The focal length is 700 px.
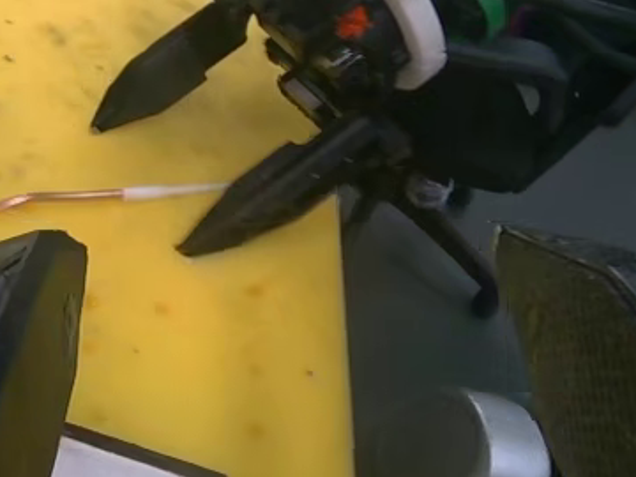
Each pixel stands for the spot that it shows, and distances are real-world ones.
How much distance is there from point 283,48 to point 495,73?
0.073m

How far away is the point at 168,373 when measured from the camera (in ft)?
0.650

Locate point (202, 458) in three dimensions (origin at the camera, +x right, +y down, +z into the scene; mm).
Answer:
(-31, 57, 183)

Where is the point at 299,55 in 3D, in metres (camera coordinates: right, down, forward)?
(-0.007, -0.063, 0.238)

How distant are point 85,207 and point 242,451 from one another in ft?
0.332

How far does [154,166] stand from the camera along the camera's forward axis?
260 mm

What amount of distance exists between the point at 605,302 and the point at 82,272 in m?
0.064

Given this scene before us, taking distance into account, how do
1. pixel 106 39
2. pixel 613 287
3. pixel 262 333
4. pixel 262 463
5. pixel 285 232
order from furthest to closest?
pixel 106 39 > pixel 285 232 > pixel 262 333 > pixel 262 463 > pixel 613 287

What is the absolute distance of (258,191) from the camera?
0.758 ft

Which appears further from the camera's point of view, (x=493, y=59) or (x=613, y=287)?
(x=493, y=59)

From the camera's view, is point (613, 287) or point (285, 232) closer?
point (613, 287)

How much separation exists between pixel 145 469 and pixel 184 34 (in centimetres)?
17.3

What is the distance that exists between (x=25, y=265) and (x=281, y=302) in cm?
15.9

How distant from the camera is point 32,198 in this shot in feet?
0.743

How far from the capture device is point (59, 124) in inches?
10.31

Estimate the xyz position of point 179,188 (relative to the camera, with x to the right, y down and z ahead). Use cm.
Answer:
(-5.1, -1.9, 25.4)

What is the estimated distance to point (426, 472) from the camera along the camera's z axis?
1.231ft

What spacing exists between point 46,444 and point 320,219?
195 mm

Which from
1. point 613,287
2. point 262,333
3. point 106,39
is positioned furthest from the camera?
point 106,39

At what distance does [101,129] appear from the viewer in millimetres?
265

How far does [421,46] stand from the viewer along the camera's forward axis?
0.216 meters

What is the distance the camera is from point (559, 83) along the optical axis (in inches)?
9.63

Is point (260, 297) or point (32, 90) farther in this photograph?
point (32, 90)
